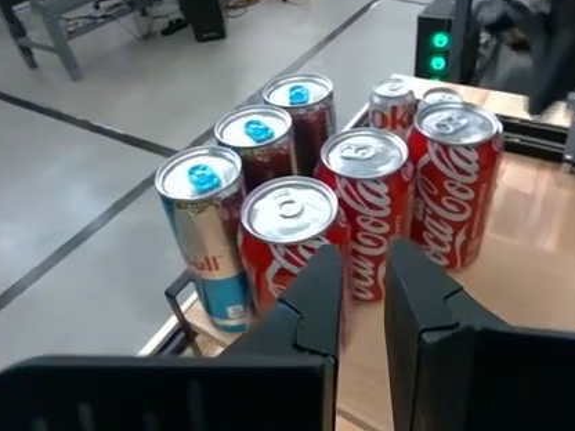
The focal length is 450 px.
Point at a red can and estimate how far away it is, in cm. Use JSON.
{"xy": [455, 140], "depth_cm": 28.1}
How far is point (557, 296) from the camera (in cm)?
33.2
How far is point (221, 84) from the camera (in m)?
2.90
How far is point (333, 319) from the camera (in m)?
0.07
